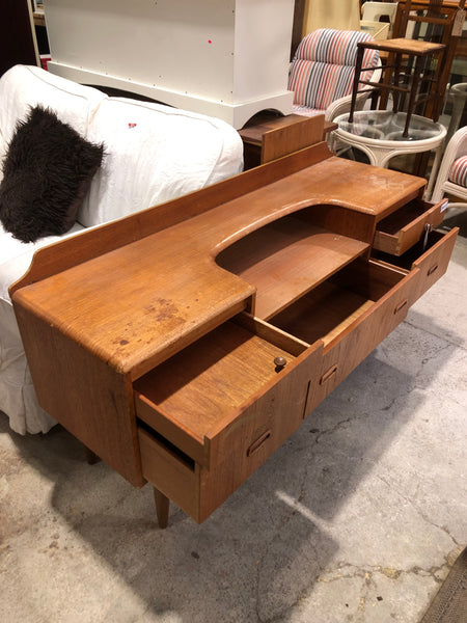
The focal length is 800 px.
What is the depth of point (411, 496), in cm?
270.2
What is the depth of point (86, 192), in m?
3.029
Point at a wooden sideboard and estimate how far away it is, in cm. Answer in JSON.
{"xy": [225, 318], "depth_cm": 229.0}
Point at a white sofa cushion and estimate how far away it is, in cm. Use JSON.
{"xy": [155, 156], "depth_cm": 289.9}
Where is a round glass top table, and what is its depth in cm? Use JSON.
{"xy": [390, 136], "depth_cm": 398.1}
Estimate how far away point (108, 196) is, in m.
3.031
